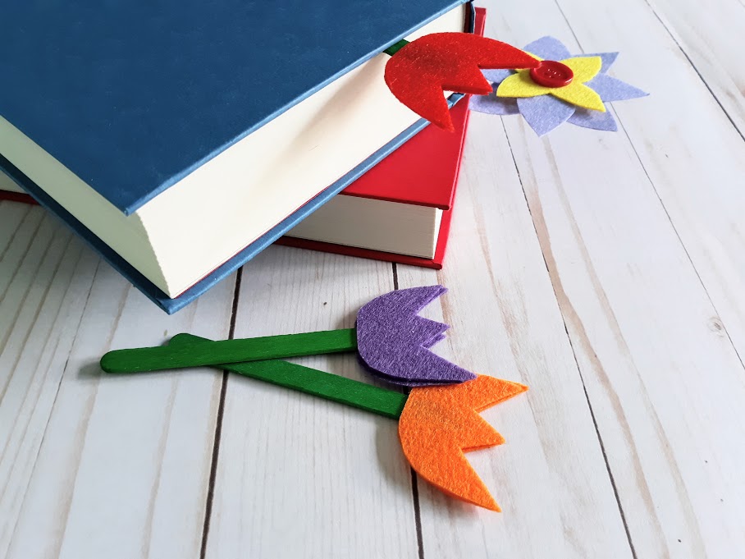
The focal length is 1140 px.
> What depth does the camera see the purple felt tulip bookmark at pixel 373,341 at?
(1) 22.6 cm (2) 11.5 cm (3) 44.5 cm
3
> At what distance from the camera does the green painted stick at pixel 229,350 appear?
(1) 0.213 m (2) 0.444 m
2
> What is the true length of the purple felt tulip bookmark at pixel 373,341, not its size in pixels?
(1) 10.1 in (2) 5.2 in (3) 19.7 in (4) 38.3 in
2
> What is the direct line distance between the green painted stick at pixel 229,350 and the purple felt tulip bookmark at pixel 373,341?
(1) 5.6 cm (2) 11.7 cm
1
